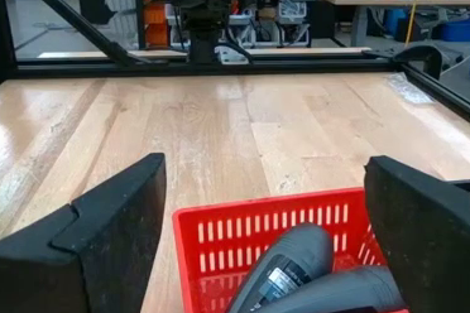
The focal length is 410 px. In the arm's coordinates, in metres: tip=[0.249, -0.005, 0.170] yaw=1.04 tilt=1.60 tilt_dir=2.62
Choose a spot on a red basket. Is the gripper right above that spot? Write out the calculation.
Red basket: at (228, 231)
Where the gripper would land: below the image
Offset right in the image ≈ -0.009 m
Offset up in the image ≈ 0.150 m
Image right, in the arm's axes = (cos(yaw), sin(yaw)) = (cos(1.04), sin(1.04)) = (0.506, 0.862)
Image up, in the arm's axes = (-sin(yaw), cos(yaw)) = (-0.862, 0.506)
Move = offset right × image right + offset up × image up = -0.009 × (0.506, 0.862) + 0.150 × (-0.862, 0.506) = (-0.134, 0.068) m
New position = tip + move = (0.249, -0.005) + (-0.134, 0.068) = (0.115, 0.063) m
Length of the move = √((-0.134)² + 0.068²) = 0.150 m
Lined up (within 0.02 m)? 0.150 ≥ 0.02, so no
